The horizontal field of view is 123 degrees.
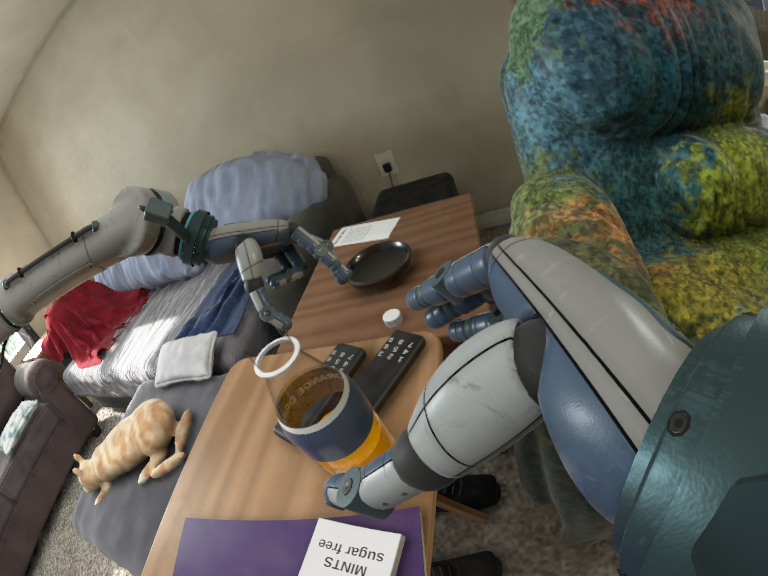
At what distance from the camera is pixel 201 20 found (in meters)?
1.279

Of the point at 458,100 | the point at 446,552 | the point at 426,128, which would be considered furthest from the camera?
the point at 426,128

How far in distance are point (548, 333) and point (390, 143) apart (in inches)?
67.63

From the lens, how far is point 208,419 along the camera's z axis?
0.460 metres

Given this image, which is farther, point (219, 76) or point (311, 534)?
point (219, 76)

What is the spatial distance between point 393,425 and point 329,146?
1603 millimetres

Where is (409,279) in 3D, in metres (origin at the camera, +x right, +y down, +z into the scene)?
(0.053, -0.018, 0.746)

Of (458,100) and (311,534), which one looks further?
(458,100)

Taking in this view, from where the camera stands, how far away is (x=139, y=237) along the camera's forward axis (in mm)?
311

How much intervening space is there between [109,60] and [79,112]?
0.504 meters

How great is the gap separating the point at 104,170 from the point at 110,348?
1339 millimetres

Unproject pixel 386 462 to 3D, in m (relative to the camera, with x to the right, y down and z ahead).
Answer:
(0.001, 0.055, 0.103)

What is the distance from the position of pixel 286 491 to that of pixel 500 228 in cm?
171.3

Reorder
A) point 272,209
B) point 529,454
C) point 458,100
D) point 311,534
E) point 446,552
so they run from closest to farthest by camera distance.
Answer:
point 311,534
point 529,454
point 446,552
point 272,209
point 458,100

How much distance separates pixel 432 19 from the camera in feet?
4.053

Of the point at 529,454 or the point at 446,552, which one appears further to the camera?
the point at 446,552

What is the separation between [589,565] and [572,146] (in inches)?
36.84

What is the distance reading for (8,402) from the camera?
1345 millimetres

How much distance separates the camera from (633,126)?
51.5 centimetres

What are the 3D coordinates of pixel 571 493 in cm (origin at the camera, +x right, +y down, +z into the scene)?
(25.2, 27.6, 37.9)

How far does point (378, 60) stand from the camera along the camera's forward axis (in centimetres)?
138.6

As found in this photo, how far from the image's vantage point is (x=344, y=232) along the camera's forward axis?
1.062 metres

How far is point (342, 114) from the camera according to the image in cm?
157.1
